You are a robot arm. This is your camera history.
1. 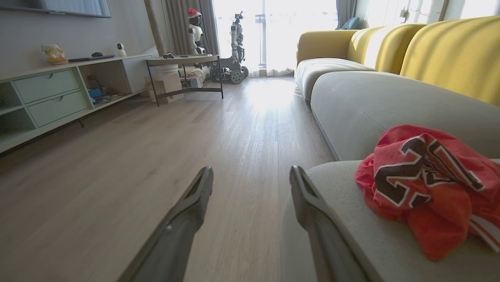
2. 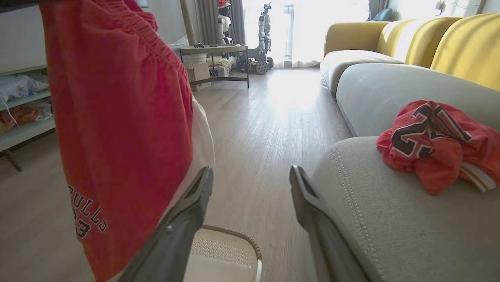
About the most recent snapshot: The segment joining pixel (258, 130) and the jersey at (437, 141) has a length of 110 cm.
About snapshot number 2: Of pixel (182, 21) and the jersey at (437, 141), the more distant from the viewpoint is pixel (182, 21).
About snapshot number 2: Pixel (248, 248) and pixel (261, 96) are 180 cm apart.
